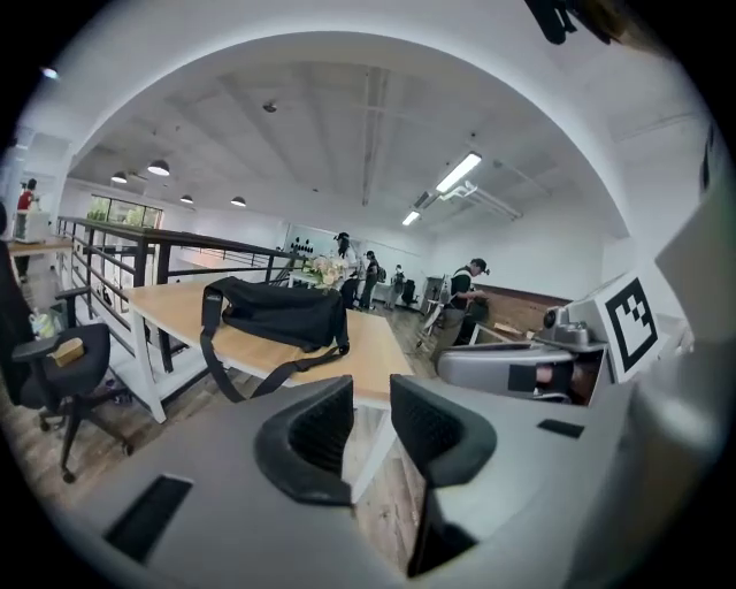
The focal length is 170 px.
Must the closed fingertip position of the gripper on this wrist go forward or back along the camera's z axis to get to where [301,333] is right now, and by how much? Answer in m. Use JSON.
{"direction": "forward", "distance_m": 0.387}

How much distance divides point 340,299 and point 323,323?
0.335 ft

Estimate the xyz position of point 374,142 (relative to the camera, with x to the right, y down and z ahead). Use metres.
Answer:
(0.110, -2.744, 2.566)

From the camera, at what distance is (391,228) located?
570.2 centimetres

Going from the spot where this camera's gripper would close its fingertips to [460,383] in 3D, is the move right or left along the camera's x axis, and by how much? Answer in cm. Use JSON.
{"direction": "right", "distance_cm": 6.2}

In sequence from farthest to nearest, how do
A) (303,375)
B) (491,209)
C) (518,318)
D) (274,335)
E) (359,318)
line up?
1. (491,209)
2. (518,318)
3. (359,318)
4. (274,335)
5. (303,375)

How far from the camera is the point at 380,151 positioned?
2818 mm

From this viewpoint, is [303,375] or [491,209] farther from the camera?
[491,209]

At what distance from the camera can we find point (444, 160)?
2612 mm

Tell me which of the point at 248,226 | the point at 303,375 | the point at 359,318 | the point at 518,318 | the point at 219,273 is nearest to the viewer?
the point at 303,375

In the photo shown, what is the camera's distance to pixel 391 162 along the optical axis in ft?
10.482

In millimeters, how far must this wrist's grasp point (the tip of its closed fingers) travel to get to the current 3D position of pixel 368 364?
453

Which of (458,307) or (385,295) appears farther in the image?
(385,295)

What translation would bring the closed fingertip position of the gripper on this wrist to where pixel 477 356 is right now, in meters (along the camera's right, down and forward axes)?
(0.072, -0.007, 0.001)

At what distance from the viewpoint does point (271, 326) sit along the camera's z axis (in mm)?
488

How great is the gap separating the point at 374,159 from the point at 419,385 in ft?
13.663

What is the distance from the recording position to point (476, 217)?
3727 millimetres

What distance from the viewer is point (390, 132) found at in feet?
7.459

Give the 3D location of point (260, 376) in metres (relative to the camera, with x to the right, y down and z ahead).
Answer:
(-0.280, 0.219, 0.382)

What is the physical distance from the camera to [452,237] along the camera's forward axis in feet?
15.446

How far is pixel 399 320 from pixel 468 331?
1.826 metres

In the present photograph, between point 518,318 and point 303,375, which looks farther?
point 518,318

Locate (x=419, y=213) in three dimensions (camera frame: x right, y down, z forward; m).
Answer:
(1.325, -2.066, 4.187)

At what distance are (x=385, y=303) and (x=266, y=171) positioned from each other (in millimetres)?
5804

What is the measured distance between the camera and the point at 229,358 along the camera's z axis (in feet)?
1.229

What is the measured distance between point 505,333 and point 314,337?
2.628m

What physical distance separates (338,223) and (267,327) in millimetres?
5753
